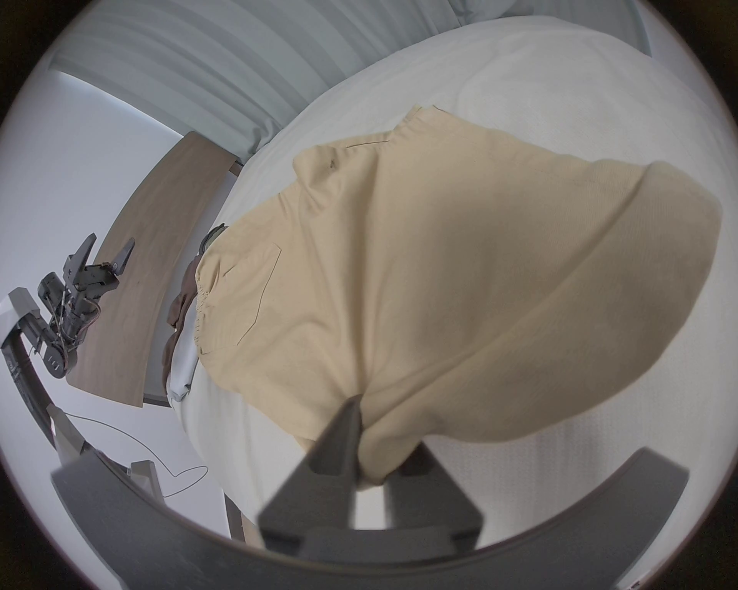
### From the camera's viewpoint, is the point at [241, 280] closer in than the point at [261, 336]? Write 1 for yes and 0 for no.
0

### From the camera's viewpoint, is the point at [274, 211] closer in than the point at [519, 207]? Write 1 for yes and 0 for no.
0

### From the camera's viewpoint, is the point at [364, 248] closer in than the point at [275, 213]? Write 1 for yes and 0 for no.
1

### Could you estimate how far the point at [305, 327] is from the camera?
About 12.4 cm.

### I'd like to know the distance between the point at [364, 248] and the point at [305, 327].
About 6.3 cm.

